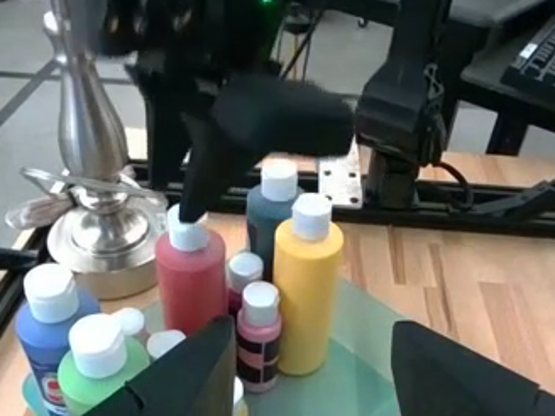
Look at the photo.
Coming at the pink bottle near 190,249 from the side opposite the yellow bottle near 307,234: is that the right or left in the camera image?
=> left
If I drag the yellow bottle near 307,234 straight away from the pink bottle near 190,249, which way does it move in the image, left or right?
=> right
